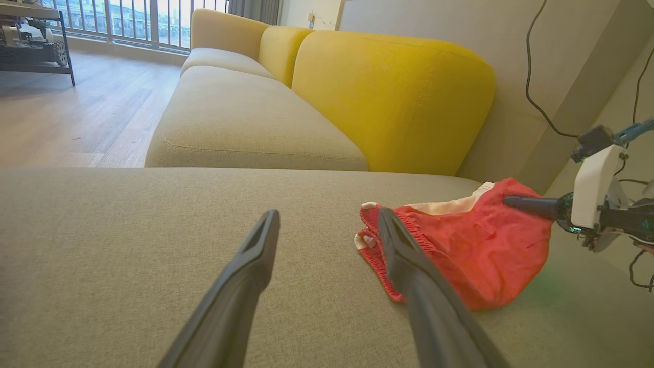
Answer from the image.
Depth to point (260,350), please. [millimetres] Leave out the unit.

178

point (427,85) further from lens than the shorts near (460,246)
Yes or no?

Yes.

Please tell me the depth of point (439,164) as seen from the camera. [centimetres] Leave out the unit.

79.0

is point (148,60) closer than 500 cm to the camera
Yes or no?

Yes.

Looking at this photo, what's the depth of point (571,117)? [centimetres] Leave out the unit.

65.3

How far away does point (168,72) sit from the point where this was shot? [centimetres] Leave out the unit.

265.9

